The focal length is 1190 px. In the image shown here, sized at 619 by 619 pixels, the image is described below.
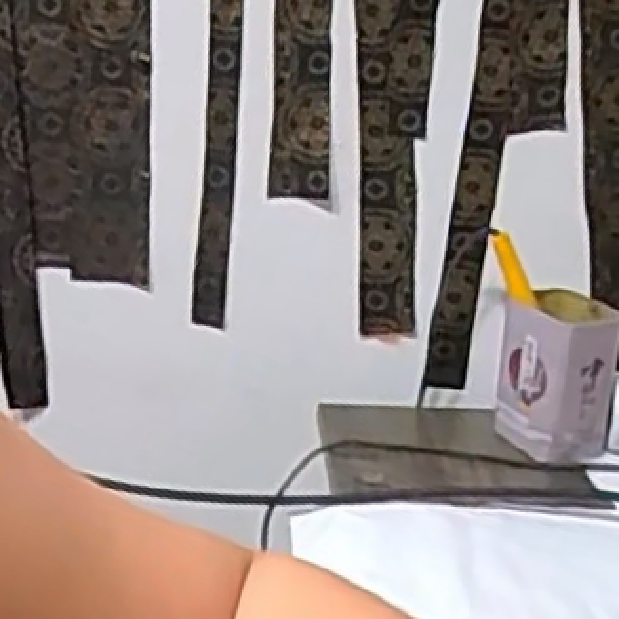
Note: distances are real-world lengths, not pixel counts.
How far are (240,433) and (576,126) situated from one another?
36.8 centimetres

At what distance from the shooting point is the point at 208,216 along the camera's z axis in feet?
3.22

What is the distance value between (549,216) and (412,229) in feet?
0.36

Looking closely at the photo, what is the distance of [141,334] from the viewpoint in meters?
0.99

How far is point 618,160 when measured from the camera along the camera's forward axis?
3.171ft

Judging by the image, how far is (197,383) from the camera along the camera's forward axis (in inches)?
39.39

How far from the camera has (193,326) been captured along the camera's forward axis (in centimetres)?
100.2

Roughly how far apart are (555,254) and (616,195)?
67 millimetres

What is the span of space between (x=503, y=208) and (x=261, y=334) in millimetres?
223

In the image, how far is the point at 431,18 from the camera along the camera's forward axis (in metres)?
0.92

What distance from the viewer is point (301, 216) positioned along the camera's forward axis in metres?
0.98

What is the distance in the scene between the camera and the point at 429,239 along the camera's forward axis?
983 mm

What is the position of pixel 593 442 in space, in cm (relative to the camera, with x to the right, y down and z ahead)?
(21.6, 10.1, 94.6)

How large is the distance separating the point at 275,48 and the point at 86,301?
0.26m

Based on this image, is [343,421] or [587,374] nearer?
[587,374]

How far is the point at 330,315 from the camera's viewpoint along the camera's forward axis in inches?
39.12

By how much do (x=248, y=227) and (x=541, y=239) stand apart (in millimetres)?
237

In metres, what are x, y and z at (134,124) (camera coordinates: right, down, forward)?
(-0.140, -0.148, 0.941)

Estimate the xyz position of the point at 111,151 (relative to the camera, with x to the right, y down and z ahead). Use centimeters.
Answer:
(-16.0, -12.8, 95.1)
